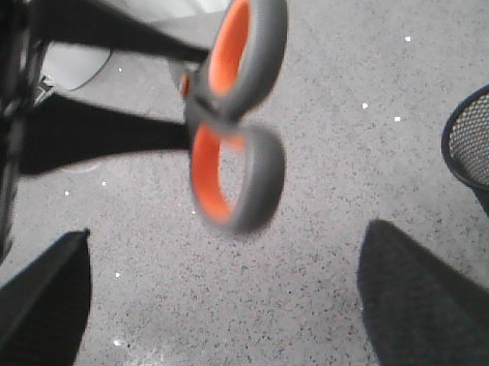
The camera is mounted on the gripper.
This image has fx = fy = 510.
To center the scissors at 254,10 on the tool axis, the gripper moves 0.01 m right and 0.05 m up.
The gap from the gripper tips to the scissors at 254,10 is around 0.08 m.
